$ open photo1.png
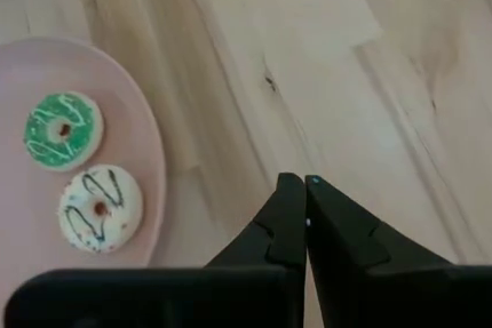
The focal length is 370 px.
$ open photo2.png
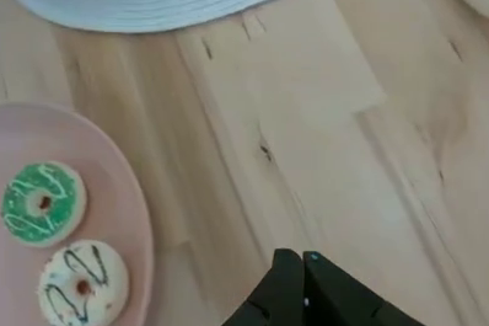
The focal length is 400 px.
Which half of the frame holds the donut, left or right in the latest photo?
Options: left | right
left

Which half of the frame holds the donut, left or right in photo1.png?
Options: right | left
left

